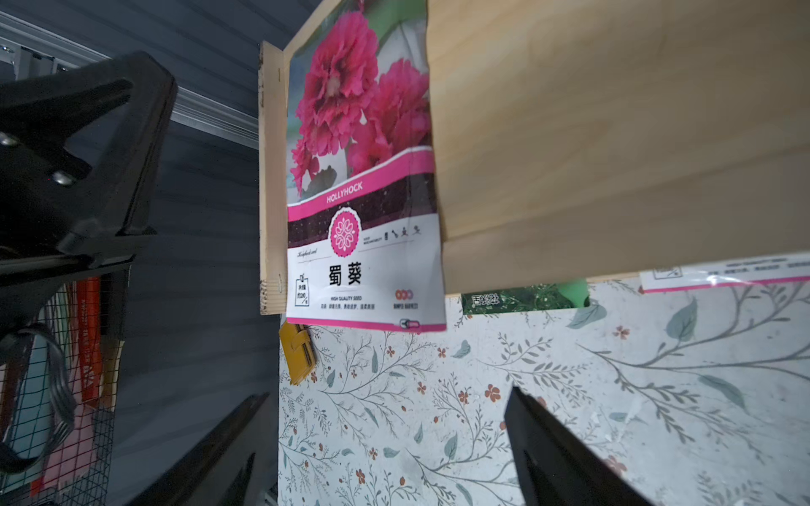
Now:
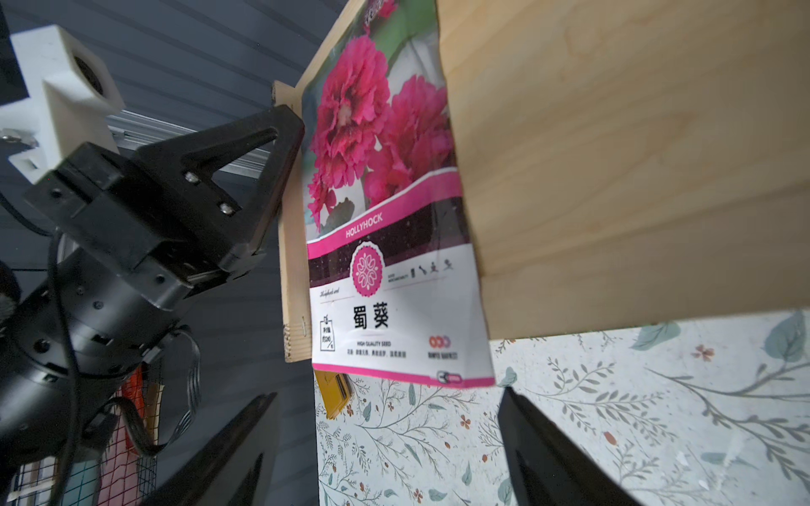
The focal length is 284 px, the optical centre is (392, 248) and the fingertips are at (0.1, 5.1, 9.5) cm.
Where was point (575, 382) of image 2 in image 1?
[519, 354]
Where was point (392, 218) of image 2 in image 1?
[371, 187]
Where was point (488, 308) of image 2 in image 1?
[446, 268]
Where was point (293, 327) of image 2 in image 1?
[270, 282]
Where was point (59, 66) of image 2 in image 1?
out of view
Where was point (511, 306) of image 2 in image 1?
[466, 266]
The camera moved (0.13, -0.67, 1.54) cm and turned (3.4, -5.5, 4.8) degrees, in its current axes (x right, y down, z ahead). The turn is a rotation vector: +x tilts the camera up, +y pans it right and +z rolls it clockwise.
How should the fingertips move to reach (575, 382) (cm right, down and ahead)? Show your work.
In image 1: (519, 354)
Lens distortion: small
With the camera's turn undone = (519, 354) rotated by (-3.4, 5.5, -4.8) degrees = (567, 367)
Shift in y = 367 - 382 = -15 px
Pixels from centre = 367 - 248 = 119 px
Depth = (focal length · move down - pixels from centre · move ahead) / shift = (284 · (-0.67) - 119 · 1.54) / (-15) = (-190.28 - 183.26) / (-15) = -373.54 / (-15) = 24.9 cm
Right of the camera ≈ 16.1 cm
Down from the camera ≈ 11.0 cm
From the fingertips = (right, down, depth) - fingertips = (16.1, 11.0, 24.9) - (0.1, 5.1, 9.5) = (16.0, 5.9, 15.4) cm
Would the fingertips close on that exact spot? no
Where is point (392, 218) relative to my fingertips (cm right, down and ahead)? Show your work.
In image 1: (371, 187)
Lens distortion: small, but non-square pixels can throw off triangulation
Estimated depth ≈ 12.3 cm
Right of the camera = (x - centre x) · depth / focal length = (392 - 392) · 12.3 / 284 = 0.0 cm
Down from the camera = (y - centre y) · depth / focal length = (218 - 248) · 12.3 / 284 = -1.3 cm
From the fingertips = (right, down, depth) - fingertips = (0.0, -1.3, 12.3) - (0.1, 5.1, 9.5) = (-0.1, -6.4, 2.8) cm
Would the fingertips close on that exact spot? no
